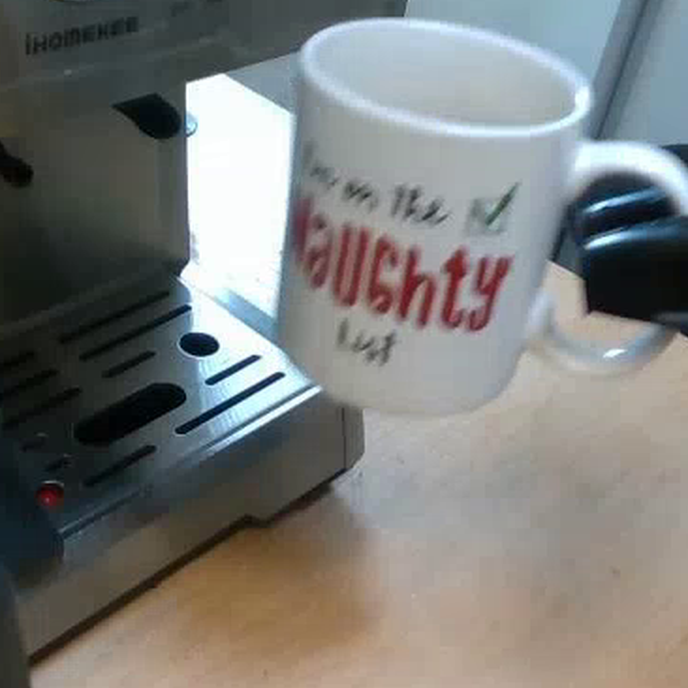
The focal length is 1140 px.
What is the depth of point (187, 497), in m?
0.462
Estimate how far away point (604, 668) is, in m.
0.494
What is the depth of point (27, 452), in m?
0.458
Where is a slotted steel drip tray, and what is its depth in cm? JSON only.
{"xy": [175, 423], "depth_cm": 48.4}
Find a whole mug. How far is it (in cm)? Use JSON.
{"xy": [442, 155], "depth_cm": 28.7}
